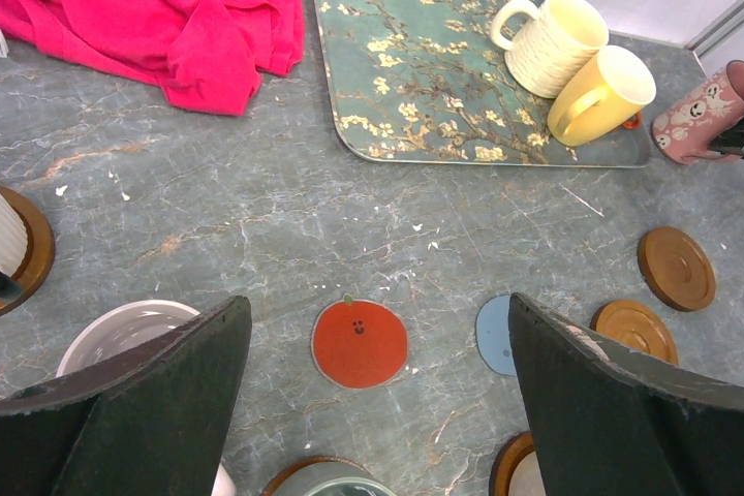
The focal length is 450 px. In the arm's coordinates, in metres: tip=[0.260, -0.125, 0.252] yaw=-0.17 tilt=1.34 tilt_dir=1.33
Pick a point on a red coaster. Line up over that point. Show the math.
Red coaster: at (359, 335)
Where the gripper would land: (288, 396)
Error right in the image ≈ 0.057 m
Error up in the image ≈ 0.053 m
Image right, in the arm's axes = (cos(yaw), sin(yaw)) = (cos(-0.17), sin(-0.17)) = (0.986, -0.169)
Image up, in the arm's axes = (-sin(yaw), cos(yaw)) = (0.169, 0.986)
Move = error right × image right + error up × image up = 0.057 × (0.986, -0.169) + 0.053 × (0.169, 0.986) = (0.065, 0.043) m
Goal = tip + move = (0.260, -0.125) + (0.065, 0.043) = (0.325, -0.082) m
Distance to move = √(0.065² + 0.043²) = 0.078 m
Already lined up (within 0.02 m)? 0.078 ≥ 0.02, so no
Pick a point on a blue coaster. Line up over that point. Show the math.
Blue coaster: at (493, 330)
Where the gripper would land: (288, 396)
Error right in the image ≈ 0.192 m
Error up in the image ≈ 0.069 m
Image right, in the arm's axes = (cos(yaw), sin(yaw)) = (cos(-0.17), sin(-0.17)) = (0.986, -0.169)
Image up, in the arm's axes = (-sin(yaw), cos(yaw)) = (0.169, 0.986)
Move = error right × image right + error up × image up = 0.192 × (0.986, -0.169) + 0.069 × (0.169, 0.986) = (0.201, 0.036) m
Goal = tip + move = (0.260, -0.125) + (0.201, 0.036) = (0.461, -0.089) m
Distance to move = √(0.201² + 0.036²) = 0.204 m
Already lined up (within 0.02 m)? 0.204 ≥ 0.02, so no
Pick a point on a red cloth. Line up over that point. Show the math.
Red cloth: at (191, 47)
Where the gripper would land: (288, 396)
Error right in the image ≈ -0.120 m
Error up in the image ≈ 0.289 m
Image right, in the arm's axes = (cos(yaw), sin(yaw)) = (cos(-0.17), sin(-0.17)) = (0.986, -0.169)
Image up, in the arm's axes = (-sin(yaw), cos(yaw)) = (0.169, 0.986)
Move = error right × image right + error up × image up = -0.120 × (0.986, -0.169) + 0.289 × (0.169, 0.986) = (-0.069, 0.305) m
Goal = tip + move = (0.260, -0.125) + (-0.069, 0.305) = (0.191, 0.180) m
Distance to move = √((-0.069)² + 0.305²) = 0.313 m
Already lined up (within 0.02 m)? 0.313 ≥ 0.02, so no
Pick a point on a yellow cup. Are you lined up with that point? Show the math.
Yellow cup: at (609, 92)
Where the gripper would land: (288, 396)
Error right in the image ≈ 0.297 m
Error up in the image ≈ 0.307 m
Image right, in the arm's axes = (cos(yaw), sin(yaw)) = (cos(-0.17), sin(-0.17)) = (0.986, -0.169)
Image up, in the arm's axes = (-sin(yaw), cos(yaw)) = (0.169, 0.986)
Move = error right × image right + error up × image up = 0.297 × (0.986, -0.169) + 0.307 × (0.169, 0.986) = (0.345, 0.253) m
Goal = tip + move = (0.260, -0.125) + (0.345, 0.253) = (0.605, 0.128) m
Distance to move = √(0.345² + 0.253²) = 0.428 m
Lined up (within 0.02 m)? 0.428 ≥ 0.02, so no
